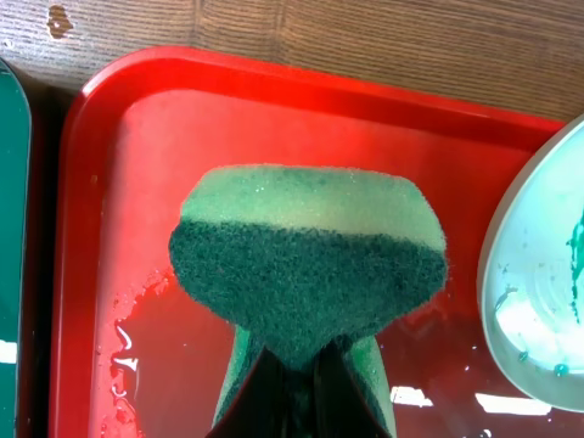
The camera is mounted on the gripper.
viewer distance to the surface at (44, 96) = 17.0 centimeters
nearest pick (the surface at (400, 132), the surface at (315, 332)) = the surface at (315, 332)
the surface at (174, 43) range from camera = 17.5 centimeters
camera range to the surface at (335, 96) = 17.4 centimeters
